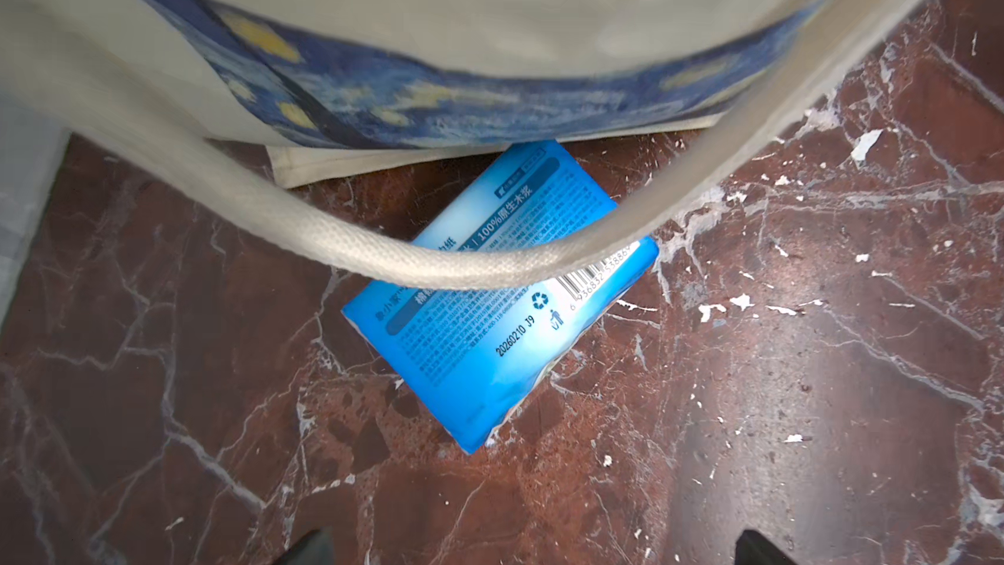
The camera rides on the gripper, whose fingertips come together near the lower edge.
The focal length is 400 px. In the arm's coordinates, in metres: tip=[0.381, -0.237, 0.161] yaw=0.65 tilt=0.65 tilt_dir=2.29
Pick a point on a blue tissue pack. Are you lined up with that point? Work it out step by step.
Blue tissue pack: pixel (472, 346)
Where the gripper would land, going straight down: (553, 461)
Offset right in the picture: about -0.034 m
Offset up in the picture: about 0.057 m
Picture right, in the arm's axes = (cos(yaw), sin(yaw)) = (cos(0.65), sin(0.65)) = (0.796, 0.605)
Picture up, in the arm's axes = (-sin(yaw), cos(yaw)) = (-0.605, 0.796)
Move = offset right * picture right + offset up * picture up = -0.034 * (0.796, 0.605) + 0.057 * (-0.605, 0.796) = (-0.062, 0.025) m
Goal = tip + move = (0.381, -0.237) + (-0.062, 0.025) = (0.319, -0.212) m
Distance to move = sqrt((-0.062)^2 + 0.025^2) = 0.067 m
Lined up (within 0.02 m)? 0.067 >= 0.02, so no
